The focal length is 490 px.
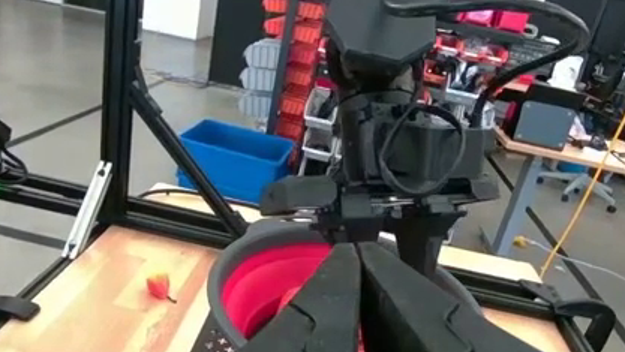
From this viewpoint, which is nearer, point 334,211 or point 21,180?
point 334,211

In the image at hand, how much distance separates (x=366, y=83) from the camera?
337mm

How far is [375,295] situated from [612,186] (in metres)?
5.895

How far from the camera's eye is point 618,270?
3.266 metres

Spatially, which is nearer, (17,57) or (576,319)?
(576,319)

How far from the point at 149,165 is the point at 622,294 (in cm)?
296.0

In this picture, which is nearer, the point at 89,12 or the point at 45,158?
the point at 45,158

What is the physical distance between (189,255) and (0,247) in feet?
5.886

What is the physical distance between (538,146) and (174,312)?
2.428m

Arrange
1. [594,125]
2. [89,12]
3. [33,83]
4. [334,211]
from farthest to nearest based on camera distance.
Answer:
[89,12]
[33,83]
[594,125]
[334,211]

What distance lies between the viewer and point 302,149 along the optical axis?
262.5cm

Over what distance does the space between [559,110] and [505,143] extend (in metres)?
0.335

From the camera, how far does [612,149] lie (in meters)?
2.647

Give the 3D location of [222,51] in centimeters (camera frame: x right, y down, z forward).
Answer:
(-86.8, -119.8, 467.2)

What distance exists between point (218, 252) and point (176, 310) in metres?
0.161

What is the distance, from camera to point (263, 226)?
1.387 feet

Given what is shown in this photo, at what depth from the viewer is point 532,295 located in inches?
32.41

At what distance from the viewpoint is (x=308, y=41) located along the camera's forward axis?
2707mm

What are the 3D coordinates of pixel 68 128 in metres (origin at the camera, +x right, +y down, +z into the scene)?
(-1.704, -0.334, 3.348)

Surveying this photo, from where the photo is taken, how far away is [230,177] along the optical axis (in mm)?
2473

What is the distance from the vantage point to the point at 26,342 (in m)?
0.527

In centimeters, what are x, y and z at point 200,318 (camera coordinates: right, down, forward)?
(-14.4, 18.3, 61.8)

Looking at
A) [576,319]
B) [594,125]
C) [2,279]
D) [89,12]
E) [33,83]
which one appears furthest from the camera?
[89,12]
